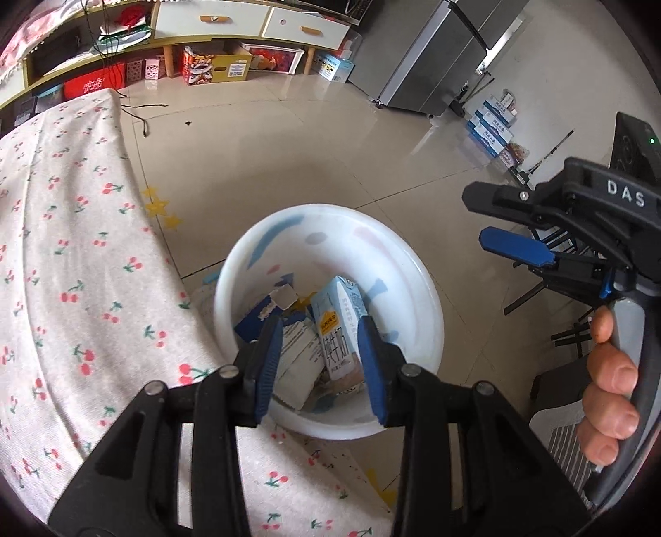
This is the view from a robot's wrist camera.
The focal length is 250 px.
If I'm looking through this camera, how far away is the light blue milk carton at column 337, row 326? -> 245 mm
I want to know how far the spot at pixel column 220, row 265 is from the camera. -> 479 mm
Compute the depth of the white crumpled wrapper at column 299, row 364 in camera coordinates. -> 231 mm
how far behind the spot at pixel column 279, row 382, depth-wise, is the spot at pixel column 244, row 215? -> 340 mm
